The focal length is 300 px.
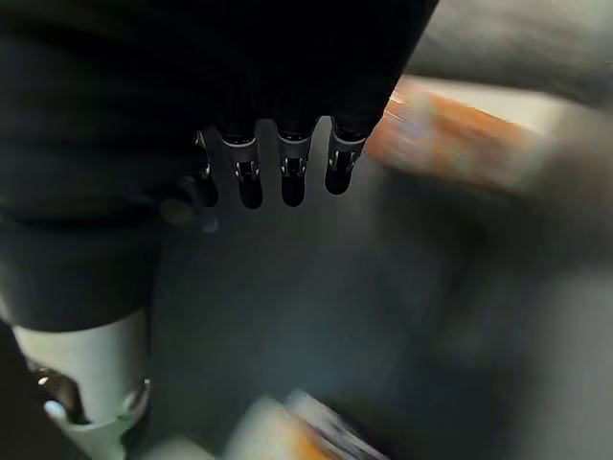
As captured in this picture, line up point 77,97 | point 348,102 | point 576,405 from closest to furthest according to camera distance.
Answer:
point 77,97 → point 348,102 → point 576,405

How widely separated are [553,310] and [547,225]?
51mm

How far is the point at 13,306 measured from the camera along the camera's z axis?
7.2 centimetres

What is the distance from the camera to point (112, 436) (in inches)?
3.62

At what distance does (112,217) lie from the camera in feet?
0.23

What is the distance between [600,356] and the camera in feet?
0.48

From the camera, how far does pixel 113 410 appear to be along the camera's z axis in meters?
0.09

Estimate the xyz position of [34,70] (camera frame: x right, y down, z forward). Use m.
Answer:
(-0.033, -0.022, 0.038)

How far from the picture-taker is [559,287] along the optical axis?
17.9 cm

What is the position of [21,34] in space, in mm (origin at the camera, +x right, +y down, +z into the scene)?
(-36, -28, 40)

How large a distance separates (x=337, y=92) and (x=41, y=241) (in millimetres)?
72

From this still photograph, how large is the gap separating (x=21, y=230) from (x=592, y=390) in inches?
8.81

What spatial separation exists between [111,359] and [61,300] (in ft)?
0.08

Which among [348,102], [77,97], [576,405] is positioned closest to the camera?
[77,97]

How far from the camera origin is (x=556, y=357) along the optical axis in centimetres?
16.6

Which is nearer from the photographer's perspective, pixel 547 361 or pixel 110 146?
pixel 110 146

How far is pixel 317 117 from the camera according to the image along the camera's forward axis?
0.255 feet

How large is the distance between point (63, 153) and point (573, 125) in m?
0.25

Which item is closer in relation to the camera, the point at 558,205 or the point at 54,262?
the point at 54,262

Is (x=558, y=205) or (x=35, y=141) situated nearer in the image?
(x=35, y=141)

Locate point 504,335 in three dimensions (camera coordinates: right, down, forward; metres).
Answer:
(0.129, 0.055, 0.184)

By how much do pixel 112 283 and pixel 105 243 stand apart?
1.7cm

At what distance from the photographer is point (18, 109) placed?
0.04 m
